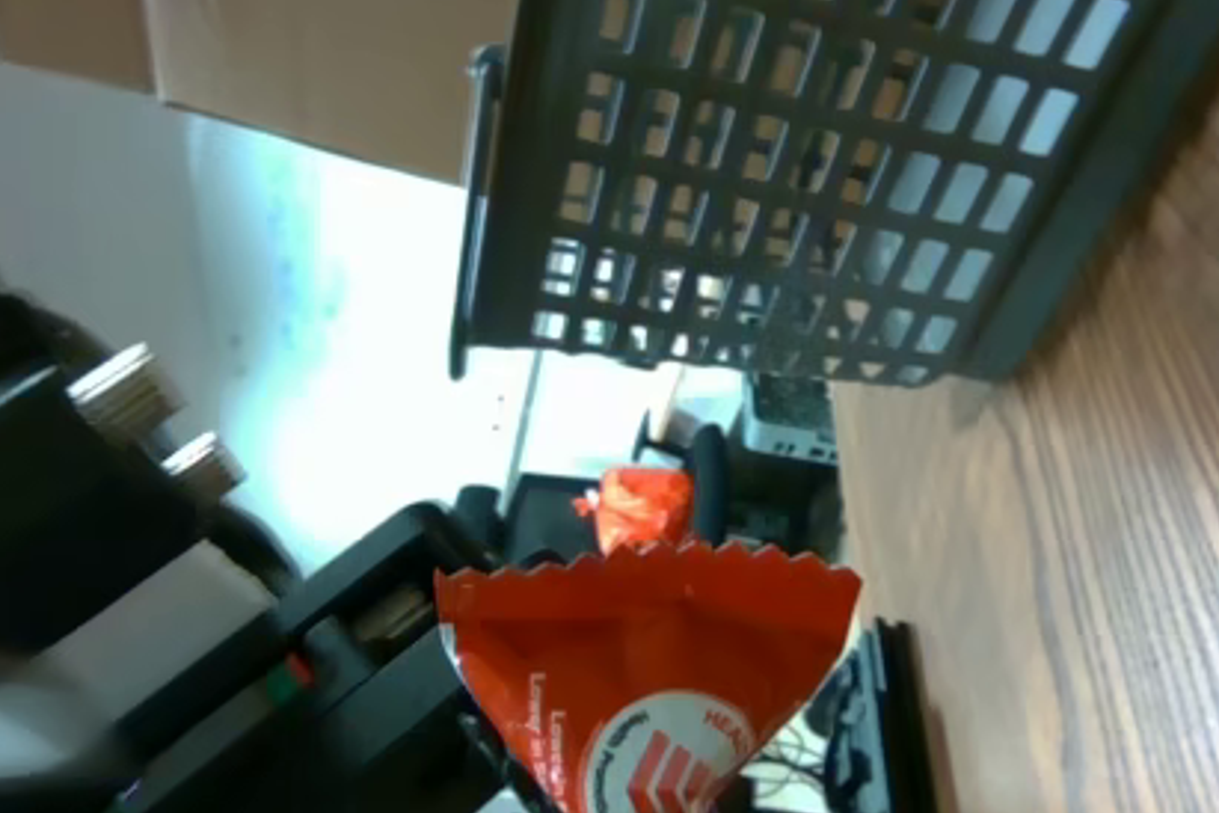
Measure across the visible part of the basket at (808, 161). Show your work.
Actual size ≈ 28.5 cm
Opposite edges: (467, 178), (1140, 178)
Size in pixels = 1140 - 467 = 673 px
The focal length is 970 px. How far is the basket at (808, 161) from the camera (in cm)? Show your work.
Distance = focal length × actual size / size in pixels = 970 × 28.5 / 673 = 41.1 cm
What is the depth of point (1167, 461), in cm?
35.7
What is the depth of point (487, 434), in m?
3.124
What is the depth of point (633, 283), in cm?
43.4
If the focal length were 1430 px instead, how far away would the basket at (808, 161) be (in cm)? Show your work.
Distance = focal length × actual size / size in pixels = 1430 × 28.5 / 673 = 60.6 cm
